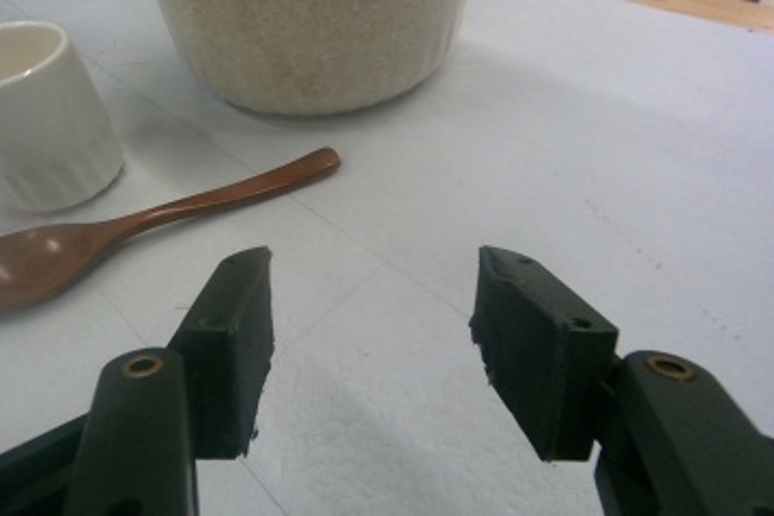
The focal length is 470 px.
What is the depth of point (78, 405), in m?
0.165
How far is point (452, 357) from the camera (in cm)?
16.7
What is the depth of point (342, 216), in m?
0.215
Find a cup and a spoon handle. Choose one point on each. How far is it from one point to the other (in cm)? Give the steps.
Cup: pixel (3, 82), depth ≈ 17.8 cm
Spoon handle: pixel (314, 166), depth ≈ 23.0 cm
Gap in the image plane ≈ 12.0 cm
Depth gap = 23.0 − 17.8 = 5.2 cm
Total distance = √(gap in the image plane² + depth gap²) = √(12.0² + 5.2²) = 13.1 cm
